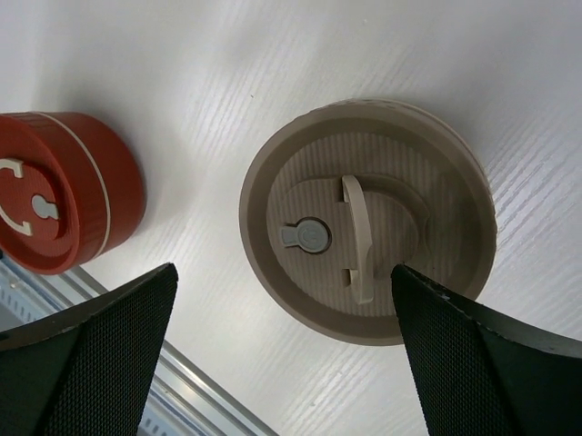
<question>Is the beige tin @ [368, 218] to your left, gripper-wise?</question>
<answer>No.</answer>
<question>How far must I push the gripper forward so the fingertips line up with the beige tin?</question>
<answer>0.5 inches.</answer>
